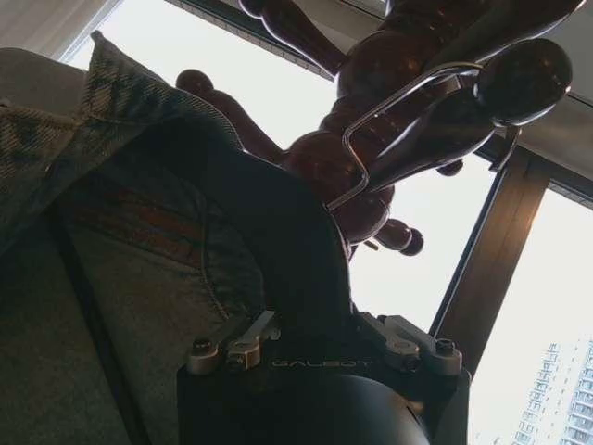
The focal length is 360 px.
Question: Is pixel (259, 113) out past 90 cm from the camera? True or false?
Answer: True.

